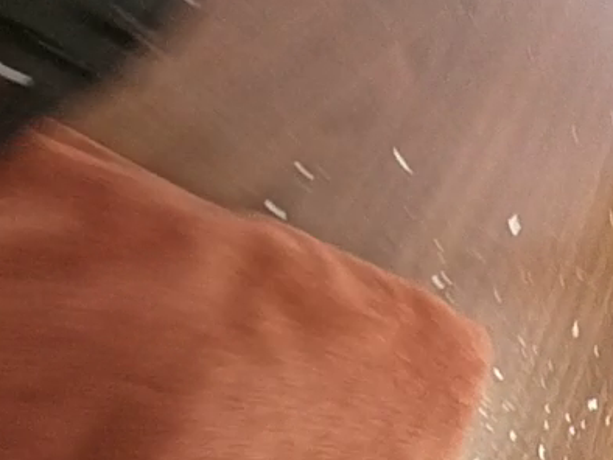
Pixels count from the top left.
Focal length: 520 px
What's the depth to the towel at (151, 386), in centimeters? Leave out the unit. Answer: 15.6
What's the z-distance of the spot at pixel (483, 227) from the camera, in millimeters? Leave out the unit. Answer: 237
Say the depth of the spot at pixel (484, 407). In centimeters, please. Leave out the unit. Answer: 20.5
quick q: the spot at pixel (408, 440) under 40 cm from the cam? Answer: Yep.
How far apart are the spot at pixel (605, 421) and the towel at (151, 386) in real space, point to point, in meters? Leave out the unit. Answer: 0.227
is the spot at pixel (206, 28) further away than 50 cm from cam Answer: Nope.
